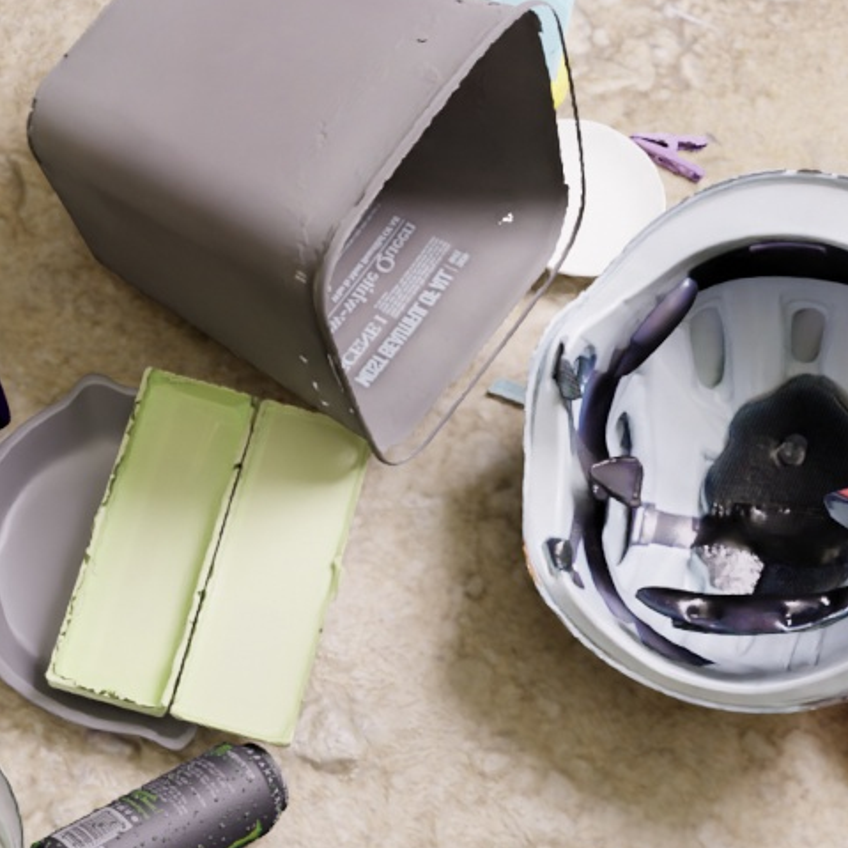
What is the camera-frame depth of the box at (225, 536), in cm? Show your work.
Edge pixels: (249, 396), (158, 718)
Real span across the line of sight ≈ 17.8 cm
Span in pixels = √((249 - 158)² + (718 - 396)²) = 335 px
Focal length ≈ 1620 px
Depth = focal length · real span / span in pixels = 1620 · 17.8 / 335 = 86.1 cm
